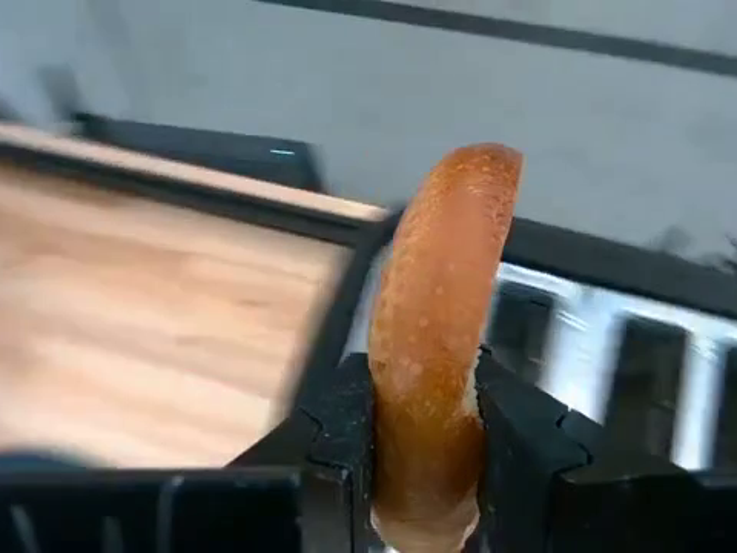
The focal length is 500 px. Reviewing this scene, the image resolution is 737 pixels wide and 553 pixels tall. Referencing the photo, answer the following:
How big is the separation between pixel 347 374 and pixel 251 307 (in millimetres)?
337

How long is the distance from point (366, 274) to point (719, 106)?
1607 millimetres

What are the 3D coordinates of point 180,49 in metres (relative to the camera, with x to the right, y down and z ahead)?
(-0.622, -0.749, 1.644)

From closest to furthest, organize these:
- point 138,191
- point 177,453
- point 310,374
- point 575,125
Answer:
1. point 310,374
2. point 177,453
3. point 138,191
4. point 575,125

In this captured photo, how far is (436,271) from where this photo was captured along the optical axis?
3.69 inches

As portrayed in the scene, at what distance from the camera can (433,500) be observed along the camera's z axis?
89 millimetres

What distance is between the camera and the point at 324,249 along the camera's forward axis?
42.5 centimetres

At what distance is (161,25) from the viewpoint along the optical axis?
5.546ft

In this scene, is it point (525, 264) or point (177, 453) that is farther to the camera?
point (177, 453)

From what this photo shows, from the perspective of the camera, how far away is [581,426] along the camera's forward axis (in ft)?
0.221

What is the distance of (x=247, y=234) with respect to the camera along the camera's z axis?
1.431 feet

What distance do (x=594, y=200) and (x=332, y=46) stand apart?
0.953m

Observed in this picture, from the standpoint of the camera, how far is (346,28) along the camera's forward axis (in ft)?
5.378

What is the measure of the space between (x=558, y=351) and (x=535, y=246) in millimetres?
51

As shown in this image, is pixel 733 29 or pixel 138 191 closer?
pixel 138 191

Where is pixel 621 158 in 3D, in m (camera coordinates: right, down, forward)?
(0.707, -0.328, 1.370)

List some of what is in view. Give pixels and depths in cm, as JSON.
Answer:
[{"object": "bagel", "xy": [430, 329], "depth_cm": 9.0}]

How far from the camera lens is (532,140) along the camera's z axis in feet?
4.658
